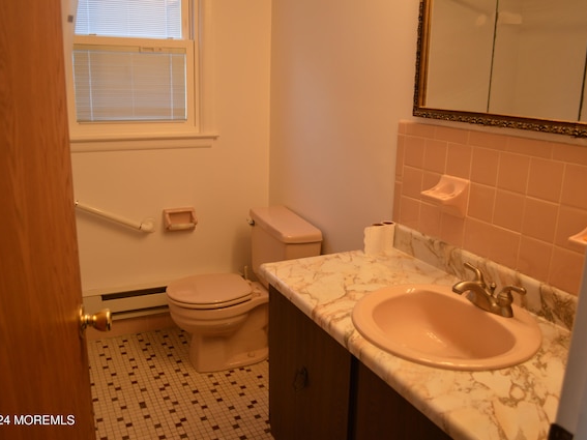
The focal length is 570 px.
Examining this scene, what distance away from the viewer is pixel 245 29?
3.00 meters

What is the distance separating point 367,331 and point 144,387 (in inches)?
61.4

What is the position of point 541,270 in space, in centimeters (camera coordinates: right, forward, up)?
(69, 156, -14)

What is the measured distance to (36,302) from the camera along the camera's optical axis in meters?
0.91

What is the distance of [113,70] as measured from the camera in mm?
2856

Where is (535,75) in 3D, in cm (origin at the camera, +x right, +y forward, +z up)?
(65, 151, 39)

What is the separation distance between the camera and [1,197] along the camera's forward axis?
2.57ft

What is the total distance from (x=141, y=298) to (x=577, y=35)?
2456 millimetres

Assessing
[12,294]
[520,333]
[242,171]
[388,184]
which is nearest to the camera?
[12,294]

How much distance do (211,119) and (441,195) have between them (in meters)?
1.60

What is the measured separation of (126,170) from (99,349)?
0.95m

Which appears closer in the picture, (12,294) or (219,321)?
(12,294)

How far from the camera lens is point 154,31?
2.95 meters

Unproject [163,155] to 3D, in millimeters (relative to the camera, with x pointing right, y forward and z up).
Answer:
(-688, 3010, 339)

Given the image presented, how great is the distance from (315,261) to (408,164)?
1.58 feet

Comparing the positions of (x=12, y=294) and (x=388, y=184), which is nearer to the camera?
(x=12, y=294)

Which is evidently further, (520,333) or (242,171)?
(242,171)

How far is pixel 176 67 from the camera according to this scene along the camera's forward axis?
2.98m

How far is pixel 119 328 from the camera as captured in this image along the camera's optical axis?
314 centimetres

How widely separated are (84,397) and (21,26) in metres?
0.75

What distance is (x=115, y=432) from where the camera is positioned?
2.31 metres

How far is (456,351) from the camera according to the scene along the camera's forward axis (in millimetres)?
1628

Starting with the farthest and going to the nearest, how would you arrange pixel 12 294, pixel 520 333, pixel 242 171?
pixel 242 171, pixel 520 333, pixel 12 294
